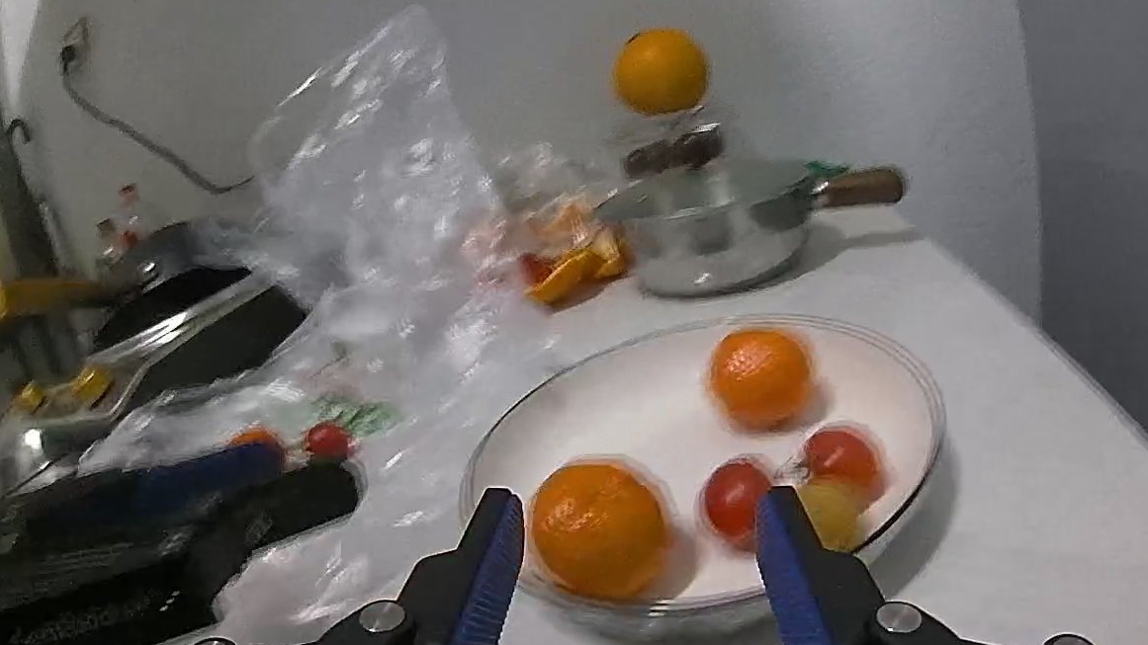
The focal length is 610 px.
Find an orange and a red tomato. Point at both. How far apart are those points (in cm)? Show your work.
Orange: at (759, 369), depth ≈ 23.1 cm
Red tomato: at (733, 490), depth ≈ 17.9 cm
Difference in the image plane ≈ 3.8 cm
Depth difference = 23.1 − 17.9 = 5.2 cm
Straight-line distance = √(difference in the image plane² + depth difference²) = √(3.8² + 5.2²) = 6.4 cm
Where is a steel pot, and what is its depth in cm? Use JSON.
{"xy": [727, 227], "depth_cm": 39.0}
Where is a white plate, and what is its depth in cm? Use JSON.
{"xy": [634, 405], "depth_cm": 28.3}
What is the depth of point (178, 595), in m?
0.084
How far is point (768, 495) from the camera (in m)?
0.115
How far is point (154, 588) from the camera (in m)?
0.080
